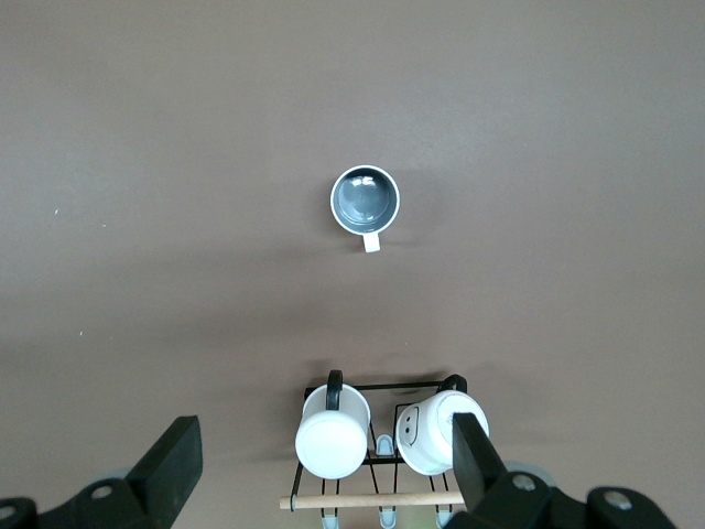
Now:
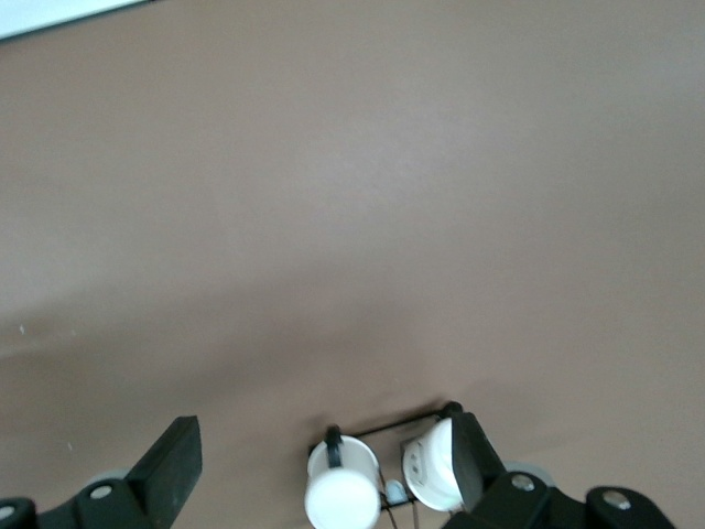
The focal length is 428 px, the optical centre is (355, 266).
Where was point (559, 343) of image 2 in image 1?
[575, 344]
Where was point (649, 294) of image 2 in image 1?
[680, 317]
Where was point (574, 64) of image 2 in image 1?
[669, 60]
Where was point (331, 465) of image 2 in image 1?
[328, 407]
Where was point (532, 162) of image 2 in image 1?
[596, 155]
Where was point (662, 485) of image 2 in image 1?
hidden
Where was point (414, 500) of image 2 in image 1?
[400, 460]
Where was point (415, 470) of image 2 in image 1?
[408, 431]
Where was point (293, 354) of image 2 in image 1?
[312, 295]
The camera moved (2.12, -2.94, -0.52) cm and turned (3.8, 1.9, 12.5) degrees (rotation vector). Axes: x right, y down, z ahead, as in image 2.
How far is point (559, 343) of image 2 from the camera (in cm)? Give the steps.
Match in image 1: (575, 344)
Lens distortion: small
Corrected for the turn = (575, 344) rotated by (-3.8, -1.9, -12.5) degrees = (574, 324)
Disparity in y = 324 - 343 = -19 px
Pixels from centre = 324 - 266 = 58 px
Depth = (focal length · move down - pixels from centre · move ahead) / disparity = (428 · (-2.94) - 58 · (-0.52)) / (-19) = (-1258.32 - (-30.16)) / (-19) = -1228.16 / (-19) = 64.6 cm
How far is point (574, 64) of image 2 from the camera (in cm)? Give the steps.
Match in image 1: (669, 60)
Lens distortion: small
Corrected for the turn = (669, 60) rotated by (-3.8, -1.9, -12.5) degrees = (592, 40)
Disparity in y = 40 - 64 = -24 px
Pixels from centre = 40 - 266 = -226 px
Depth = (focal length · move down - pixels from centre · move ahead) / disparity = (428 · (-2.94) - (-226) · (-0.52)) / (-24) = (-1258.32 - 117.52) / (-24) = -1375.84 / (-24) = 57.3 cm
